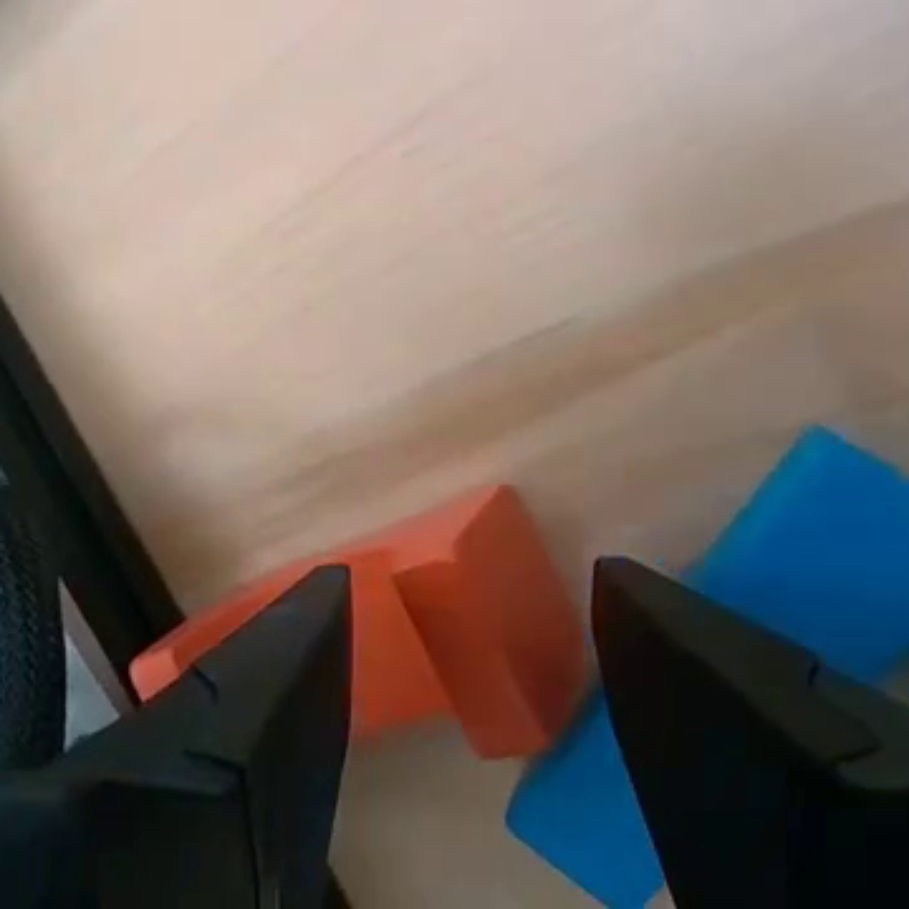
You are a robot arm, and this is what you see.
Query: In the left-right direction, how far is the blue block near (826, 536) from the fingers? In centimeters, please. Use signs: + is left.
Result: -4.1
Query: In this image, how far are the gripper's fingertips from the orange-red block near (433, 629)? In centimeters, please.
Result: 0.7
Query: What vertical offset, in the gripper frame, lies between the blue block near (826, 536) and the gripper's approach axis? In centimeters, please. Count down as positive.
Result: -1.5
